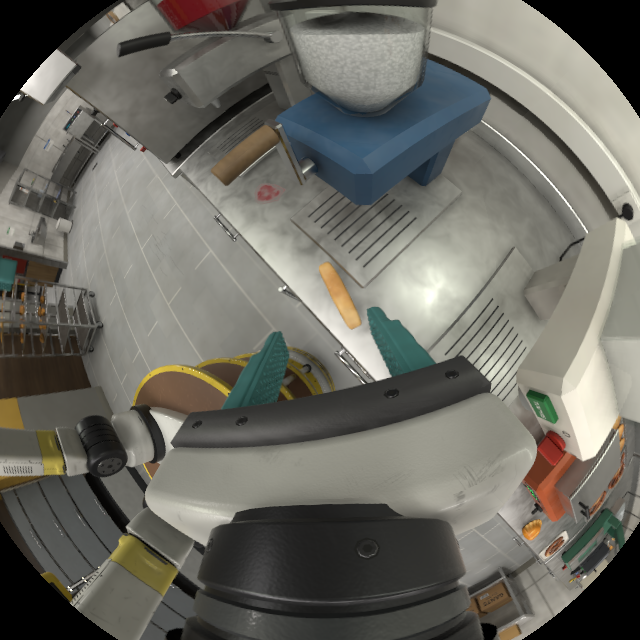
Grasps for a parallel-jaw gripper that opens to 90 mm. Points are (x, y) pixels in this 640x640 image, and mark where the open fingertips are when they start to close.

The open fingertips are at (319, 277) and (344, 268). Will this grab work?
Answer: No

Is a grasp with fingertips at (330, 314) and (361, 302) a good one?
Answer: Yes

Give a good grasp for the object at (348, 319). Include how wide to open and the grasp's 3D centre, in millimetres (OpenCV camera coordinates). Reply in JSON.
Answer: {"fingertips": [[328, 301], [353, 289]], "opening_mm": 55, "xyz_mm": [40, -47, 435]}

